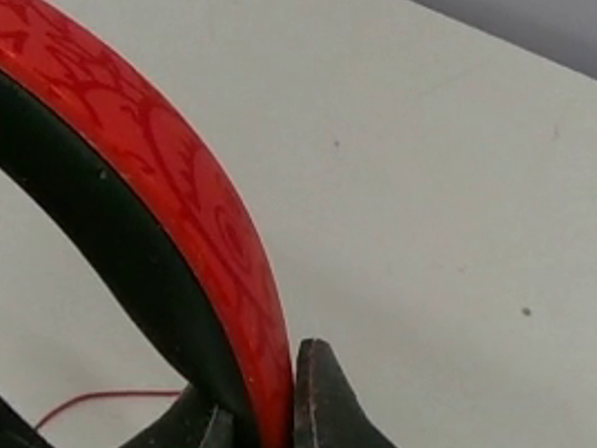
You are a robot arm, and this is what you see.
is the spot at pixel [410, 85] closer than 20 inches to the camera No.
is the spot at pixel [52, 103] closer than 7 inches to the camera Yes.
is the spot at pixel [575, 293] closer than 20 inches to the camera No.
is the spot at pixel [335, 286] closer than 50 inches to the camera Yes.
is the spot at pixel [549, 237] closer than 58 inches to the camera Yes.
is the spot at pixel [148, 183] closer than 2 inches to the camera No.
